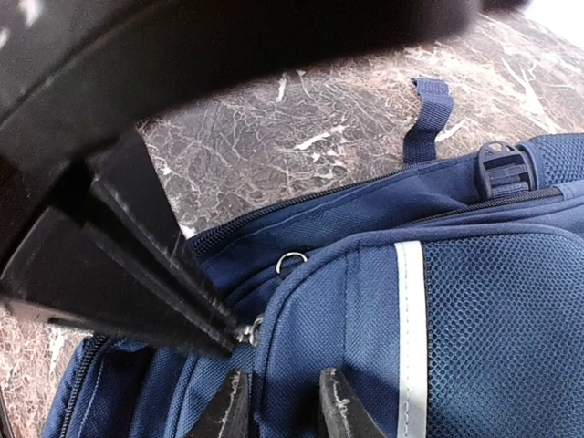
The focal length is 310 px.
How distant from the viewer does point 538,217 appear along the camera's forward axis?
10.3 cm

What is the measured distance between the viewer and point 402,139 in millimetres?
197

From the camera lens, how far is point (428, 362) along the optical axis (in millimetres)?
83

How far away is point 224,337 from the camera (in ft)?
0.327

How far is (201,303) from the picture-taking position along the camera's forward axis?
3.69 inches

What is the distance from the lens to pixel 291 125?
0.219 meters

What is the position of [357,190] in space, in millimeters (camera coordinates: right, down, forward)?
(34, -13, 141)

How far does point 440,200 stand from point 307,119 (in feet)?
0.385

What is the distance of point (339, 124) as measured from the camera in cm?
21.2

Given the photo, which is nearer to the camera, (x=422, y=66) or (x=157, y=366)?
(x=157, y=366)

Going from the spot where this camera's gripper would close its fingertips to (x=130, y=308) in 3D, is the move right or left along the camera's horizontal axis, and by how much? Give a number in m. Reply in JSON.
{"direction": "left", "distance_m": 0.037}

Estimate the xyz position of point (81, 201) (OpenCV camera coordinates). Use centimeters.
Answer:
(-4.5, -0.4, 6.0)

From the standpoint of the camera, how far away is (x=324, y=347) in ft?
0.312

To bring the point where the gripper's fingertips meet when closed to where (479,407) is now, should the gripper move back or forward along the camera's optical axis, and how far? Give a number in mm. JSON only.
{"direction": "back", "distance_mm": 24}

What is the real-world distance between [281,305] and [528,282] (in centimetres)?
8.9

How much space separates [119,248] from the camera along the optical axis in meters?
0.066

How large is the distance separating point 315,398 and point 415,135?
0.554 feet

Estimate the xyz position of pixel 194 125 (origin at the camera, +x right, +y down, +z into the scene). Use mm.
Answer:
(-72, -76, 238)

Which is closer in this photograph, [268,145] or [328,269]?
[328,269]

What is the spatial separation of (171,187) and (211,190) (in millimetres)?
33

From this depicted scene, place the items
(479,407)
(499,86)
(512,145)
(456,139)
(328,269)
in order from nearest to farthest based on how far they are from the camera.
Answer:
1. (479,407)
2. (328,269)
3. (512,145)
4. (456,139)
5. (499,86)

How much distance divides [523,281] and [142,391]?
0.151 metres

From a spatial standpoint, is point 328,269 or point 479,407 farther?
point 328,269

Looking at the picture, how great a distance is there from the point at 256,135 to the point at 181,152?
0.060 m

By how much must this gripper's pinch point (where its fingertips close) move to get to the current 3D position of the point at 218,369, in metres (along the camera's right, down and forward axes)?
(-0.024, 0.003, 0.011)

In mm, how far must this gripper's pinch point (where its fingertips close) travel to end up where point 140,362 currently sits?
64

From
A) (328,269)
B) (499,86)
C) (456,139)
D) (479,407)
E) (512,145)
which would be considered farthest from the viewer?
(499,86)
